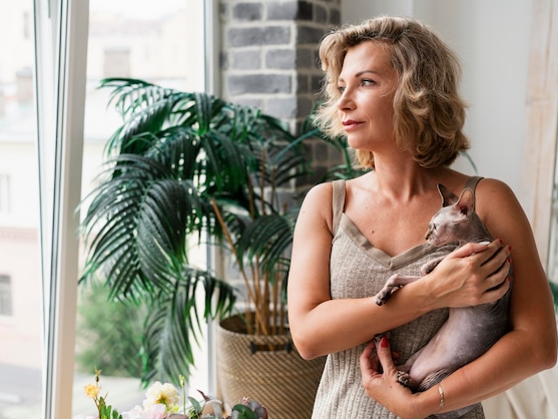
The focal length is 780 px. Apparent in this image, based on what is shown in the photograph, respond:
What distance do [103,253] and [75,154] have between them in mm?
344

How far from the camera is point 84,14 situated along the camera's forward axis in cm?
237

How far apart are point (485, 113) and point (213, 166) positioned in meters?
1.39

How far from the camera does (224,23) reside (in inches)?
123

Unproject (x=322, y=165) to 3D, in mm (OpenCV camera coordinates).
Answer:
(173, -175, 3127)

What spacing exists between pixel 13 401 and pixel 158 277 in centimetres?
60

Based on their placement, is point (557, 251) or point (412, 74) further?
point (557, 251)

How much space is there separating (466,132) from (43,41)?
5.88ft

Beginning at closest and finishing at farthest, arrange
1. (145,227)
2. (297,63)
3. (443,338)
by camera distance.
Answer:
(443,338)
(145,227)
(297,63)

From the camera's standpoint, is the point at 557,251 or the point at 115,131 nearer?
the point at 115,131

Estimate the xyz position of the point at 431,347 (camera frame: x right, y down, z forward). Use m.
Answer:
(0.28, 0.26, 1.45)

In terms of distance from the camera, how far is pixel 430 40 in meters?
1.51

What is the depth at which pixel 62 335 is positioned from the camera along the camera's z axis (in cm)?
239

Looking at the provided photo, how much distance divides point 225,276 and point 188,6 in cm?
109

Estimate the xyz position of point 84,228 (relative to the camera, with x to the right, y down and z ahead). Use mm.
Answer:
(-566, 54, 2267)

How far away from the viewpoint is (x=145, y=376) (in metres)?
2.64

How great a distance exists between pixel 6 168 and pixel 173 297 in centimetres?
66

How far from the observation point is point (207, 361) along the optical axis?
3281 mm

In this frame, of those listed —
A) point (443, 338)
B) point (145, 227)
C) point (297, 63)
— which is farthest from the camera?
point (297, 63)

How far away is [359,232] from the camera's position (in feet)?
5.05

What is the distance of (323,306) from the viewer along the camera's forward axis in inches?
59.1

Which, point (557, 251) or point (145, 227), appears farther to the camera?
point (557, 251)

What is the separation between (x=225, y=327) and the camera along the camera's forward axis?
2850 millimetres
